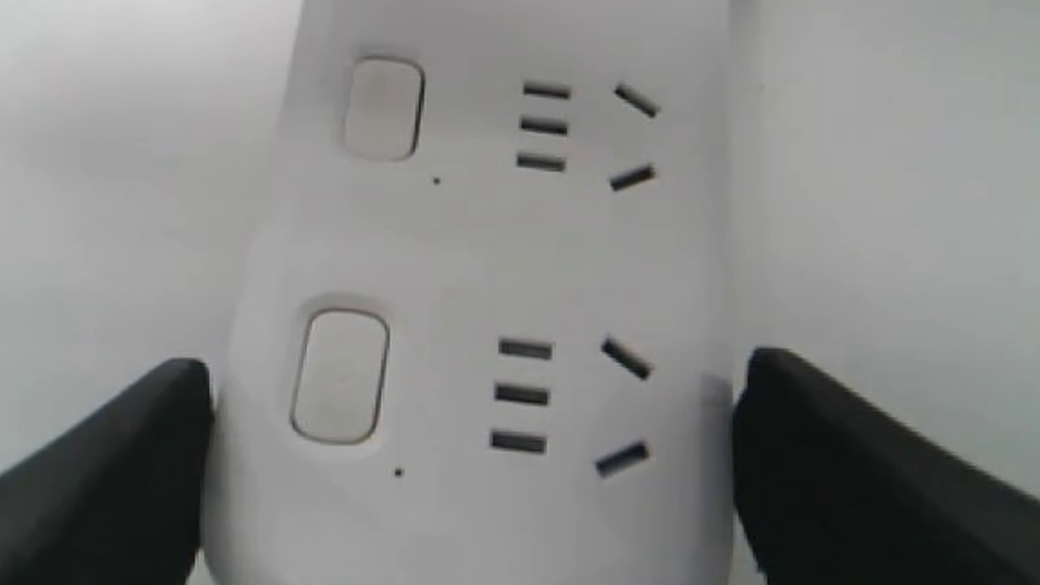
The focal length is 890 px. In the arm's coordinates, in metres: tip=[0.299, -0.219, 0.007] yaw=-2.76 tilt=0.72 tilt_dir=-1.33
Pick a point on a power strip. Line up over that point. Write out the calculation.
Power strip: at (490, 239)
Where the gripper would land: (478, 454)
Gap right in the picture ≈ 0.000 m
Gap up in the picture ≈ 0.028 m
Picture right, in the arm's axes = (cos(yaw), sin(yaw)) = (cos(-2.76), sin(-2.76)) = (-0.928, -0.372)
Picture up, in the arm's axes = (-sin(yaw), cos(yaw)) = (0.372, -0.928)
Move = gap right · picture right + gap up · picture up = 0.000 · (-0.928, -0.372) + 0.028 · (0.372, -0.928) = (0.010, -0.026) m
New position = tip + move = (0.299, -0.219) + (0.010, -0.026) = (0.309, -0.245) m
Length of the move = √(0.010² + (-0.026)²) = 0.028 m
Lined up already (within 0.02 m)? 0.028 ≥ 0.02, so no
